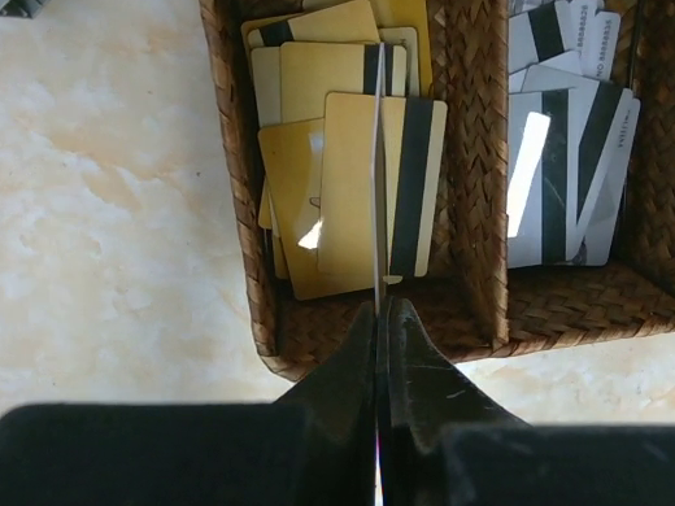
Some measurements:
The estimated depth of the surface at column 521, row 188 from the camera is 26.1 centimeters.
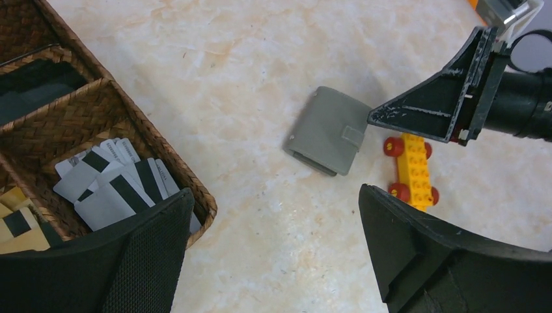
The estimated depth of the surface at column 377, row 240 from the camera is 12.4 centimeters.
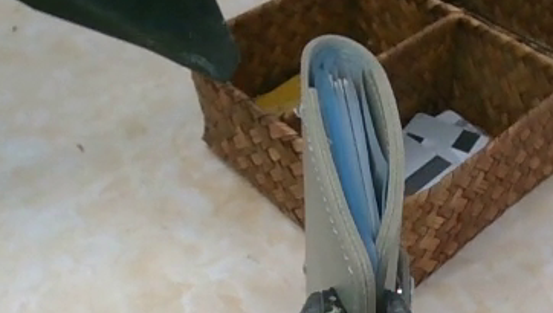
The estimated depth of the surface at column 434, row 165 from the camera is 41.2 centimeters.
